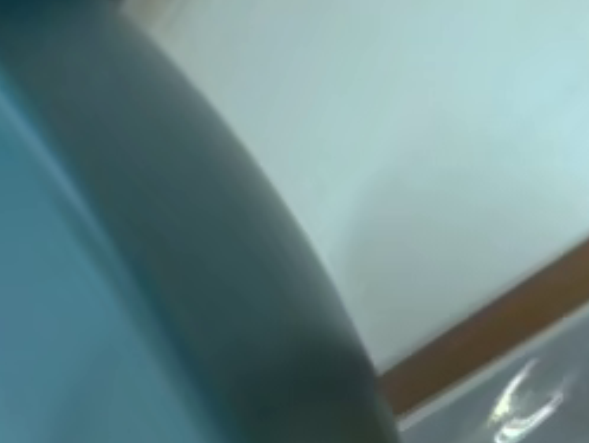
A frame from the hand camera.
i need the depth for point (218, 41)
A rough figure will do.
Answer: 55 centimetres or so.
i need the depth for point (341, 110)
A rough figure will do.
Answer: 58 centimetres or so.
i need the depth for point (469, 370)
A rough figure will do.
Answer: 65 centimetres or so.
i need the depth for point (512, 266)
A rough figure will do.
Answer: 65 centimetres or so.
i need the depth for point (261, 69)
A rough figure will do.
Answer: 56 centimetres or so.
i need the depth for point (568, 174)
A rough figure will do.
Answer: 59 centimetres or so.
